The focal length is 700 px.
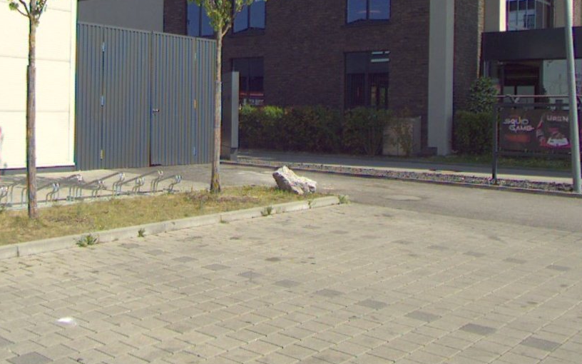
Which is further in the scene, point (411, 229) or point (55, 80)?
point (55, 80)

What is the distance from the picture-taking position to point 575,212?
10.5 m

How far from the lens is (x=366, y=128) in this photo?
70.8 ft

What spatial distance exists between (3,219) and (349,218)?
170 inches

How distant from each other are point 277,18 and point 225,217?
54.1ft

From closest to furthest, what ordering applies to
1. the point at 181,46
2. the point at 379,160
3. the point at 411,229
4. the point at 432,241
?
the point at 432,241
the point at 411,229
the point at 181,46
the point at 379,160

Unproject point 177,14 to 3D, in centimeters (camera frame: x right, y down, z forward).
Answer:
(-442, -631, 2694)

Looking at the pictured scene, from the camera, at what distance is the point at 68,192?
9533 millimetres

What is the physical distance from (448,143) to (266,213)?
13.8 metres

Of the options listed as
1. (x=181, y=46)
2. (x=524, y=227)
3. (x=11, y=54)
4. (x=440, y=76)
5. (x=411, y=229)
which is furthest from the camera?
(x=440, y=76)

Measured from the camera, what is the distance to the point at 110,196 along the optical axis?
9298mm

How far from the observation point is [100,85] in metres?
14.7

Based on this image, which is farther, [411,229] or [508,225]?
[508,225]

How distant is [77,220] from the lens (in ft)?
25.2

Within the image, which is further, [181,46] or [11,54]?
[181,46]

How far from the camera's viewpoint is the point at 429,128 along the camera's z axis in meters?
21.5

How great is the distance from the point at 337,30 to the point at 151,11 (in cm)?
875

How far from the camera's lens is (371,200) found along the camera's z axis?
11.1 meters

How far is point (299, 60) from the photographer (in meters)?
23.8

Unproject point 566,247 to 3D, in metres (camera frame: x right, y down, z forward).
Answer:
(2.85, 0.63, 8.14)

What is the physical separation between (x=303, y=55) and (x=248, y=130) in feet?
10.1

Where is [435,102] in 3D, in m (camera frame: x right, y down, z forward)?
(4.13, -2.26, 21.34)

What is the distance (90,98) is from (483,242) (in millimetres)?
9229
